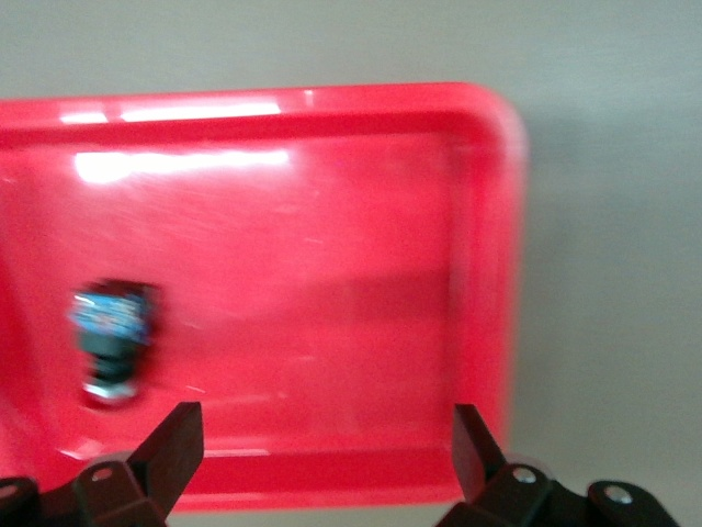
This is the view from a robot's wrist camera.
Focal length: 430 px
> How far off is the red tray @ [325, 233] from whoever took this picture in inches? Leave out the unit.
10.3
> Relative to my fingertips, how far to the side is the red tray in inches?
0.3 left
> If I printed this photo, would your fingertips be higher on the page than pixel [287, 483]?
yes
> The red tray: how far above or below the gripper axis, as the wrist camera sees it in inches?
2.9 up
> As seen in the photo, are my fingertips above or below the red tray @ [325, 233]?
below
